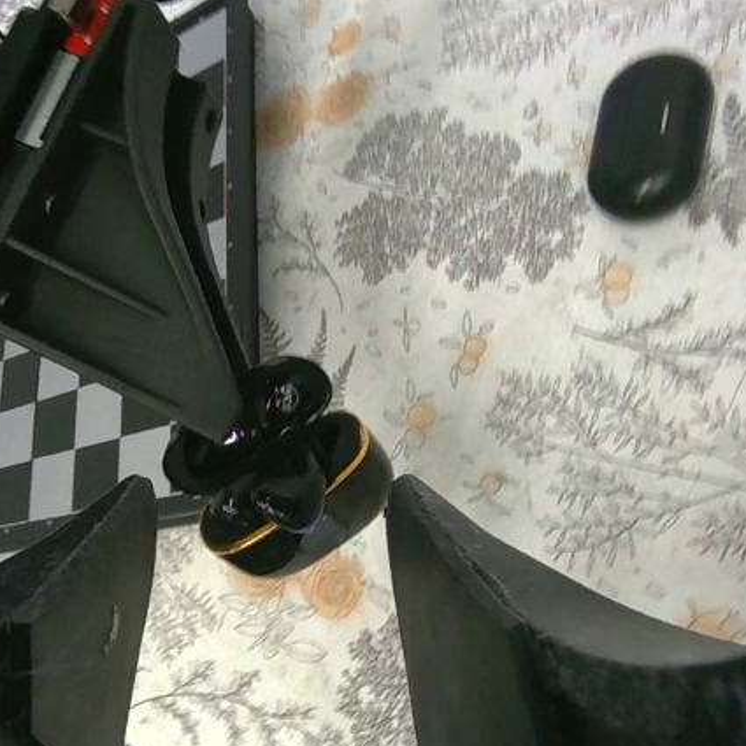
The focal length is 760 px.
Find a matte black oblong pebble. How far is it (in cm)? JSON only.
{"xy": [652, 132], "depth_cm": 27.6}
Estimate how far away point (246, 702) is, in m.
0.339
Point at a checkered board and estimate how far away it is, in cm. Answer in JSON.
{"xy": [21, 443], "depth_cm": 45.0}
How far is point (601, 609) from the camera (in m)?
0.082
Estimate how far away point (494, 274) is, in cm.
32.3
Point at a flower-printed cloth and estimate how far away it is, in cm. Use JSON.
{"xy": [692, 392], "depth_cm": 26.6}
